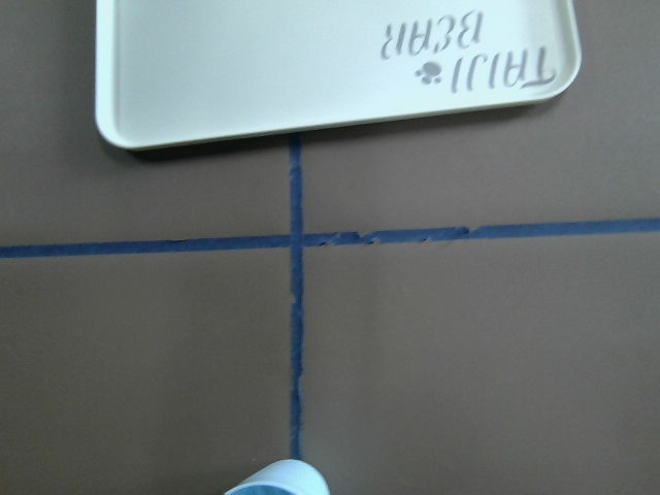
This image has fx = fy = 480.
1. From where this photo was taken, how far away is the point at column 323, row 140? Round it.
about 38 centimetres
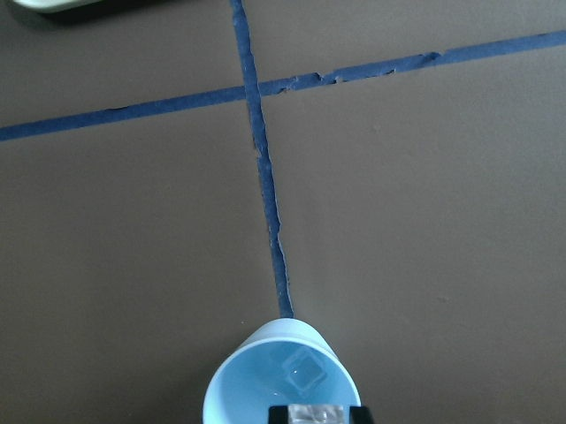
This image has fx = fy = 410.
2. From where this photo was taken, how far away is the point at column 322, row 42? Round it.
about 28 centimetres
